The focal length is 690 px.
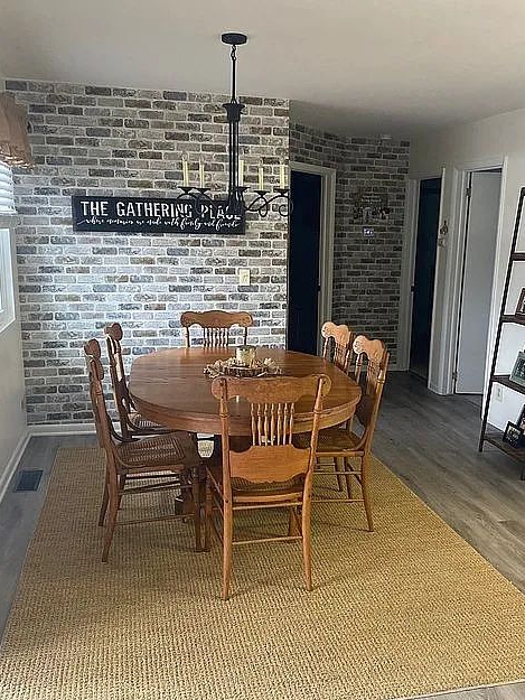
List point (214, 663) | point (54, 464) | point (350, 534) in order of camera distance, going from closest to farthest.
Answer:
point (214, 663) → point (350, 534) → point (54, 464)

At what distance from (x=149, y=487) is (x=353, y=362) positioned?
2.23m

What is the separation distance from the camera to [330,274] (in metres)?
6.75

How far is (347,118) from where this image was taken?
222 inches

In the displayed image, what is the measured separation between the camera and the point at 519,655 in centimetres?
248

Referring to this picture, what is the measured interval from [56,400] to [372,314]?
11.5 feet

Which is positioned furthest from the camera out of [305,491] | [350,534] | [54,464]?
[54,464]

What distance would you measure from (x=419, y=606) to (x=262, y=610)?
2.13 ft

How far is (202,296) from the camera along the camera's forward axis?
200 inches

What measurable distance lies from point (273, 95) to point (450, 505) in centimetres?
298

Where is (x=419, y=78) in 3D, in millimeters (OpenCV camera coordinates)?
(930, -1606, 4078)

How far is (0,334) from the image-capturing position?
4.15 m

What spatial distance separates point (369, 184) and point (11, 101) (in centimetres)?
394

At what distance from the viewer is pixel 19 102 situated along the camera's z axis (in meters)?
4.64

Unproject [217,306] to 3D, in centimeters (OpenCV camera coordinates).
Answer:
(-33, -32, 510)

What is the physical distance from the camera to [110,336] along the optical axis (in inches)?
150

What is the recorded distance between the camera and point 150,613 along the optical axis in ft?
8.99

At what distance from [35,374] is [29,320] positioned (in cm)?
39

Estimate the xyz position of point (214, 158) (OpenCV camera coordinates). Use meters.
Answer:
(-0.34, -1.36, 4.92)

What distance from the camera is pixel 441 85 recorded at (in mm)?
4261

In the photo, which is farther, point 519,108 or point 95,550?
point 519,108

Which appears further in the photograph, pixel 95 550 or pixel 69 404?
pixel 69 404

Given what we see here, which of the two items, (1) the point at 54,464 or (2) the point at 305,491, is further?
(1) the point at 54,464
